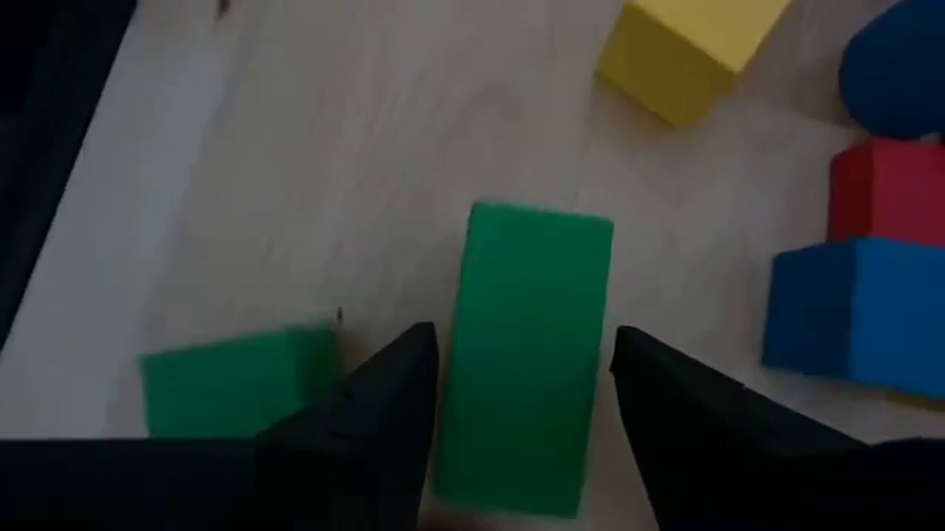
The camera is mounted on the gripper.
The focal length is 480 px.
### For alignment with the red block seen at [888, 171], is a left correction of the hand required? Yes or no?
no

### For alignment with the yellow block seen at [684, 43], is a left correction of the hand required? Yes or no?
no

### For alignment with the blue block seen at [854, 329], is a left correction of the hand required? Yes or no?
no

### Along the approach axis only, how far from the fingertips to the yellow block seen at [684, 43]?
Approximately 17 mm.

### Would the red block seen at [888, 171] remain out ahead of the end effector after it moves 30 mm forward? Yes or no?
no

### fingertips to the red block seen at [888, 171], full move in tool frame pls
Right 87 mm, then up 37 mm, then forward 18 mm.

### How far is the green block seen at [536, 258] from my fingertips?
approx 26 mm

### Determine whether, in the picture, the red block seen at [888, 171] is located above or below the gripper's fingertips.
Above.

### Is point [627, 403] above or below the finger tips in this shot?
Below.

